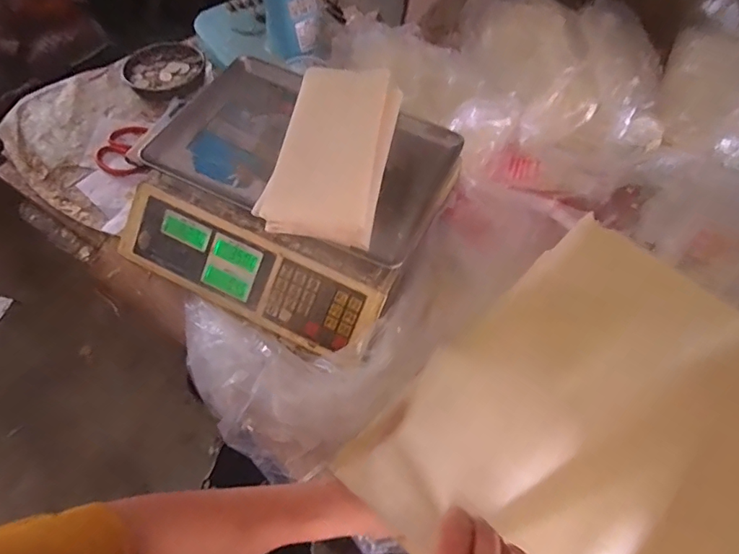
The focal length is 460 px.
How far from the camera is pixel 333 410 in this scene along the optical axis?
0.501m

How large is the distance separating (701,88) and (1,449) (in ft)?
4.598

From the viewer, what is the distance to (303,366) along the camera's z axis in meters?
0.510

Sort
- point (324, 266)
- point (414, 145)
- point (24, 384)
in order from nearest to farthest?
point (324, 266) → point (414, 145) → point (24, 384)

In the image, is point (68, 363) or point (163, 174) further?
point (68, 363)

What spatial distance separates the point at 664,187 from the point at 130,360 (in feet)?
3.380

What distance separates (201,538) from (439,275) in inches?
14.88

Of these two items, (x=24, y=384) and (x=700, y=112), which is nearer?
(x=700, y=112)

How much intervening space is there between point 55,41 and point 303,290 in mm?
1388

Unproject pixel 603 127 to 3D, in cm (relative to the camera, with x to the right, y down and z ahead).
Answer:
(34.3, -21.8, 68.9)

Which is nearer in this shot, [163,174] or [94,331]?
[163,174]

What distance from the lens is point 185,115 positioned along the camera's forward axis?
23.01 inches

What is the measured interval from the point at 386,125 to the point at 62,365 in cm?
89.0

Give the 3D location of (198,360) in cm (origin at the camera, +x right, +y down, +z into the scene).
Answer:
(-19.5, 9.6, 52.7)

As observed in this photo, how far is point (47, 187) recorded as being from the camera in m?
0.702

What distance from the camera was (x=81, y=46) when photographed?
139.0 centimetres

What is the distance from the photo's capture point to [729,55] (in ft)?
2.251

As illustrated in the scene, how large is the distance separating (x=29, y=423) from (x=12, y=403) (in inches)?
2.47

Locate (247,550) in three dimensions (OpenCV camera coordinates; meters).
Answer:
(-0.099, 0.222, 0.369)

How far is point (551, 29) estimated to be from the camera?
714 millimetres

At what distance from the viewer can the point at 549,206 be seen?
2.264 ft

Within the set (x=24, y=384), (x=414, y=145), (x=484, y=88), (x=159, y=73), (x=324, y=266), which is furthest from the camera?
(x=24, y=384)

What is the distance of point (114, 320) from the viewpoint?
1006 mm
